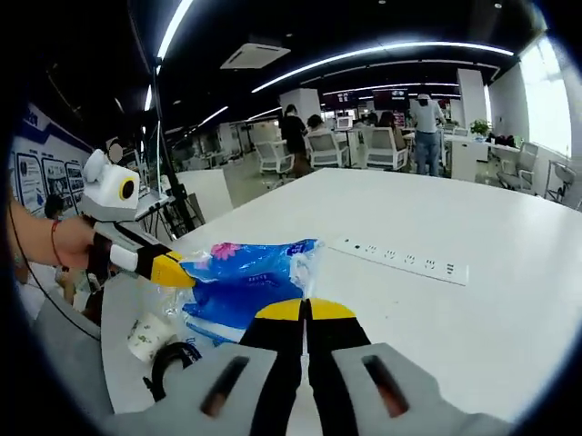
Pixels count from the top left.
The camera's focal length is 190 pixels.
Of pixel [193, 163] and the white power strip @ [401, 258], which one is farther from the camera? Pixel [193, 163].
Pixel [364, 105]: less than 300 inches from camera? Yep.
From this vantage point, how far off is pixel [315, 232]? 18.5 inches.
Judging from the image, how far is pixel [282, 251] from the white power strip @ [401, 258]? 10.4 inches.
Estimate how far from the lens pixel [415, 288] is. 9.9 inches.
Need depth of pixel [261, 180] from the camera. 161.9 inches.
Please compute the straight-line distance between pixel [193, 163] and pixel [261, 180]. 98.2 inches.
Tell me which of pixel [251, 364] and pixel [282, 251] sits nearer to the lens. Pixel [251, 364].
